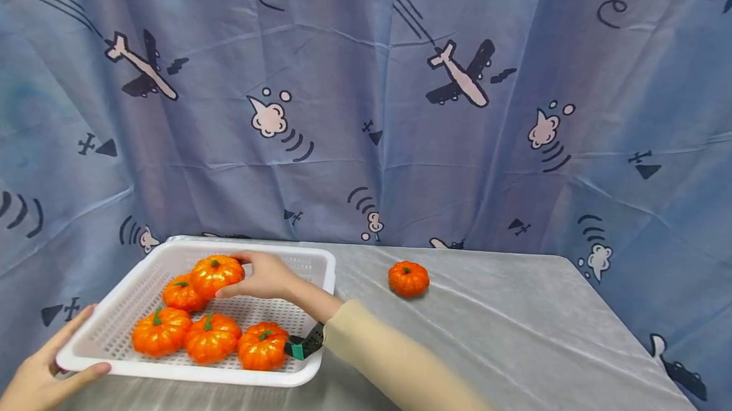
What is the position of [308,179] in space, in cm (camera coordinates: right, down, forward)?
(-13.6, -6.8, 68.9)

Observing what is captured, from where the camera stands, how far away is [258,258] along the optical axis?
466mm

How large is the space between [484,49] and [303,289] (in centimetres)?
54.9

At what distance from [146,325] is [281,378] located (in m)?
0.257

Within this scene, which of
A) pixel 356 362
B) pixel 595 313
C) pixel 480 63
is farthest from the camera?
pixel 595 313

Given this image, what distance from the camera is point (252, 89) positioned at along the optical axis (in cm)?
56.9

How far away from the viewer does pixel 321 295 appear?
41.5 cm

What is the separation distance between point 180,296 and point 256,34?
53.8 centimetres

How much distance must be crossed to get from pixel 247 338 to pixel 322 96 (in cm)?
50.2

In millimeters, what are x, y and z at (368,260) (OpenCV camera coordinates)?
(4, 145, 709)

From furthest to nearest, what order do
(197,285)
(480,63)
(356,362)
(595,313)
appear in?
(595,313) → (480,63) → (197,285) → (356,362)

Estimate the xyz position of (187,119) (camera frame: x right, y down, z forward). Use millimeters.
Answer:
(-361, -193, 587)

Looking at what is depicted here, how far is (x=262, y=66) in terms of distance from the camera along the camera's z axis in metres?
0.553

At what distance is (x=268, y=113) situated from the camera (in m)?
0.597

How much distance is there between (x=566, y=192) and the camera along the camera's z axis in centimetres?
70.8

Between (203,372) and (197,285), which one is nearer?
(203,372)

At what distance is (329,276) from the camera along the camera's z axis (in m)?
0.526

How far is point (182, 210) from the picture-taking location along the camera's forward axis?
27.34 inches

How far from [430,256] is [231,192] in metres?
0.502

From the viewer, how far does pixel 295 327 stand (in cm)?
54.4

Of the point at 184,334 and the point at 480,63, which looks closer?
the point at 184,334

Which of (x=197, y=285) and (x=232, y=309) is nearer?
(x=197, y=285)

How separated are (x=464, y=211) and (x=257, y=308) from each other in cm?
50.7
